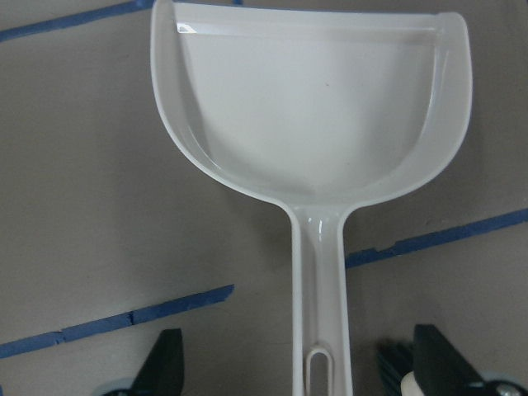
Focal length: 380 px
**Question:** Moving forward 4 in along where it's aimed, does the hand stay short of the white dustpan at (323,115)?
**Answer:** yes

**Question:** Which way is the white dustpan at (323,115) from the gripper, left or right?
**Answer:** right

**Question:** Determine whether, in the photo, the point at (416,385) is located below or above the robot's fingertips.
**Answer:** below

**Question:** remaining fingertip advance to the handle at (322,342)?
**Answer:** 1.8 in

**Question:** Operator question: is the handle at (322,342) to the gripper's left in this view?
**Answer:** no

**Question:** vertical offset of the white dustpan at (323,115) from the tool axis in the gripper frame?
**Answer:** up: 4.2 in

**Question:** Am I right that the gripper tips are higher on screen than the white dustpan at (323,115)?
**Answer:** no

